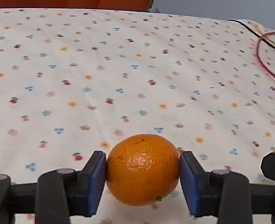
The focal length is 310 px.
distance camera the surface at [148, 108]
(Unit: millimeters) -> 296
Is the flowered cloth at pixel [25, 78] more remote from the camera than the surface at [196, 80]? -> No.
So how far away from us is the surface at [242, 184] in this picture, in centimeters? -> 9.6
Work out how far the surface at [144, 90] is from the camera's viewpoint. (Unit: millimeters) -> 314
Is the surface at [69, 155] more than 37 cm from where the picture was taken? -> No.
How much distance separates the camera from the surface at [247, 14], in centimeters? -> 122.9
